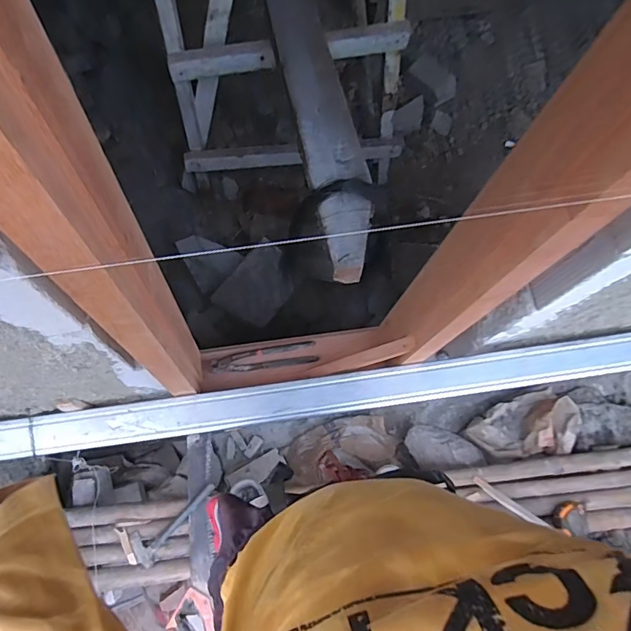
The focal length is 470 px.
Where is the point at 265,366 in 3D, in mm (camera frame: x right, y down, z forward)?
(-107, 108, 950)

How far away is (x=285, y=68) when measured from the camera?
3.510 ft

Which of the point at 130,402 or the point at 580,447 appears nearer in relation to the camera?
the point at 130,402

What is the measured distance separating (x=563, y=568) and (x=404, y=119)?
188.7cm

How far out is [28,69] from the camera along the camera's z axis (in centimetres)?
24.3

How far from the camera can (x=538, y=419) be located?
1445mm

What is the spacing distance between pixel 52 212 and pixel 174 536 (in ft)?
3.61

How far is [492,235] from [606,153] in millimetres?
155

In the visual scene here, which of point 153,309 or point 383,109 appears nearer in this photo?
point 153,309

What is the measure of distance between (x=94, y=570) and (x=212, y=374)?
2.174ft

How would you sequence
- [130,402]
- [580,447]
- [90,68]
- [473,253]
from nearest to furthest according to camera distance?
1. [473,253]
2. [130,402]
3. [580,447]
4. [90,68]

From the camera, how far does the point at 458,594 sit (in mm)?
231

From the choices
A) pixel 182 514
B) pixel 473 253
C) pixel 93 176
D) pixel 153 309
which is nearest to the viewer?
pixel 93 176

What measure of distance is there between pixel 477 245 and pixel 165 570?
1.10 metres

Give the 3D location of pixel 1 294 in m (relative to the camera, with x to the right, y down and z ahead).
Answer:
(-0.284, -0.018, 0.399)

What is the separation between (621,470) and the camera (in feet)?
4.44

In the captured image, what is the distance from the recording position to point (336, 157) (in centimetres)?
94.2

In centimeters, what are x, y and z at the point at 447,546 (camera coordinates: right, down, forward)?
(7.8, 14.2, 28.5)

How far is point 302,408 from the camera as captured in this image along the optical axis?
0.89 meters

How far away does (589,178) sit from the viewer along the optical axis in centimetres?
41.4

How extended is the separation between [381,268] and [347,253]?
0.82 m

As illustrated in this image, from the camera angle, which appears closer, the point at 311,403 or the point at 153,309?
the point at 153,309

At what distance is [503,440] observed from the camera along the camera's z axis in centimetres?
143.2
